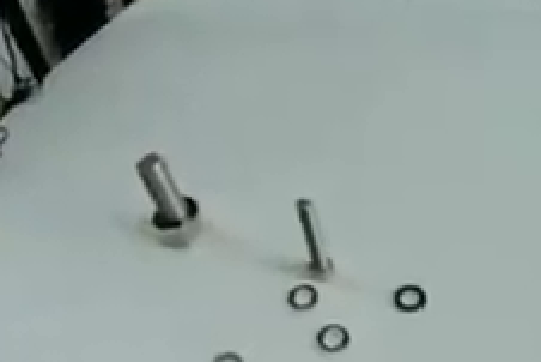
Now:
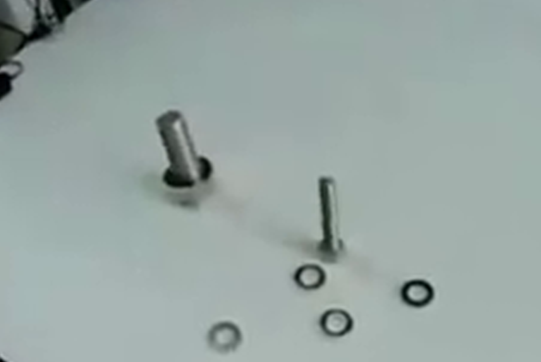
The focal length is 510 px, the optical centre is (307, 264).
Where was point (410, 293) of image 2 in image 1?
[403, 299]
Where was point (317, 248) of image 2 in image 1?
[306, 268]
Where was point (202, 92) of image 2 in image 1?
[183, 134]
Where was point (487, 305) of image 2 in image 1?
[480, 301]
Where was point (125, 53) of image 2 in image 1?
[105, 106]
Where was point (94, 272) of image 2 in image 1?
[95, 319]
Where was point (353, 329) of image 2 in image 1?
[349, 342]
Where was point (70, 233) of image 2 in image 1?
[69, 285]
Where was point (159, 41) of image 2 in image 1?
[135, 90]
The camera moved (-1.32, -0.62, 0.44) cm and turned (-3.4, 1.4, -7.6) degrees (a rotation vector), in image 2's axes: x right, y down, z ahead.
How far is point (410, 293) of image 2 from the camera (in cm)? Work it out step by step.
Same point in image 1: (403, 299)
Lens distortion: small
With the camera's turn undone = (403, 299) rotated by (3.4, -1.4, 7.6) degrees = (386, 280)
Parallax in x = 386 - 410 = -24 px
Pixels from centre = 386 - 307 = 79 px
Depth = (focal length * move right - pixels from centre * move ahead) / parallax = (510 * (-1.32) - 79 * 0.44) / (-24) = (-673.2 - 34.76) / (-24) = -707.96 / (-24) = 29.5 cm
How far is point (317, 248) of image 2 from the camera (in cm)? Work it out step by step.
Same point in image 1: (306, 268)
Lens distortion: small
With the camera's turn undone = (306, 268) rotated by (3.4, -1.4, 7.6) degrees = (295, 237)
Parallax in x = 295 - 317 = -22 px
Pixels from centre = 295 - 307 = -12 px
Depth = (focal length * move right - pixels from centre * move ahead) / parallax = (510 * (-1.32) - (-12) * 0.44) / (-22) = (-673.2 - (-5.28)) / (-22) = -667.92 / (-22) = 30.4 cm
